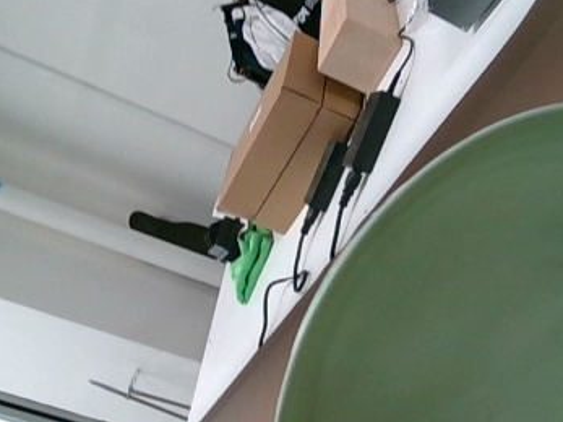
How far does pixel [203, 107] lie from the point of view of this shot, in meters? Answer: The depth is 2.494 m.
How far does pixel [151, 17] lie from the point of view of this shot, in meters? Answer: The depth is 2.310 m.
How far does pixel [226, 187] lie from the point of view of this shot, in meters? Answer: The depth is 1.060 m.
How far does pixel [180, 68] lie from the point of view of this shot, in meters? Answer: The depth is 2.412 m.
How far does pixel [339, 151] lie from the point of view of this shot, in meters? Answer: The depth is 0.900 m.
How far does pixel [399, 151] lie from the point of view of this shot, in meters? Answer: The depth is 0.718 m.
